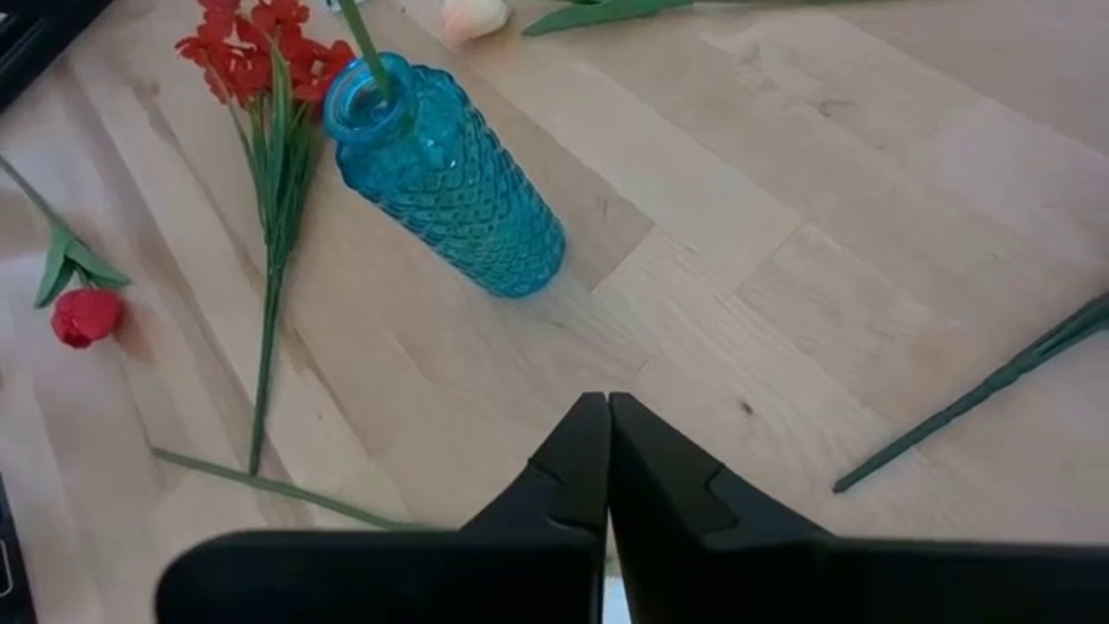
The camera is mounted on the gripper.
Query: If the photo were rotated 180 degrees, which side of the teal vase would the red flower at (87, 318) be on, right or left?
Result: Right
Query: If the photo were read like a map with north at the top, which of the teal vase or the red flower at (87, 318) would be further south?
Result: The red flower
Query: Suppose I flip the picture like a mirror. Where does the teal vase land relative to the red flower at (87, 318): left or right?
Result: Left
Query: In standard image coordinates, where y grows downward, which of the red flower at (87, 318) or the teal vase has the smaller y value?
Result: The teal vase
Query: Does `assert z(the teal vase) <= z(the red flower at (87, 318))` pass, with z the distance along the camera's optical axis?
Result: Yes
